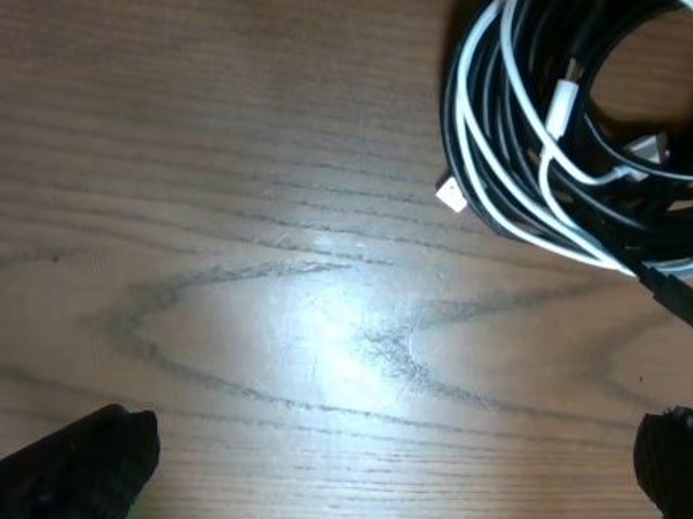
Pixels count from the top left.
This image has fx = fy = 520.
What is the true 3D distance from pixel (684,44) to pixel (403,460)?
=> About 21.5 cm.
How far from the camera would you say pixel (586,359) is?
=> About 23.0 cm.
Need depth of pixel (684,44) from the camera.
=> About 17.4 cm.
